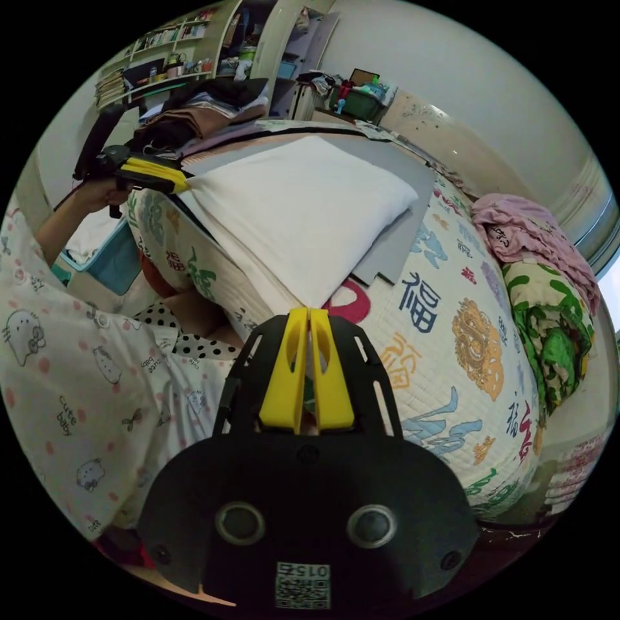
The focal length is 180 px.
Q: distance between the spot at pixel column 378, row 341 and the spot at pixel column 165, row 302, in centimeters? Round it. 83
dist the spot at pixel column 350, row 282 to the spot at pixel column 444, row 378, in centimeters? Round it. 30
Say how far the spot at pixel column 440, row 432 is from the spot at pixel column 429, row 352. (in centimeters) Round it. 19
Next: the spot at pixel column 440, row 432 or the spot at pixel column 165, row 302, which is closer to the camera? spot at pixel column 440, row 432
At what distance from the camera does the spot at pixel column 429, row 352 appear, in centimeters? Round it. 35
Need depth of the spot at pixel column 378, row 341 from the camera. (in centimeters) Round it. 33
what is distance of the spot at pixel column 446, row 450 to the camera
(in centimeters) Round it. 28
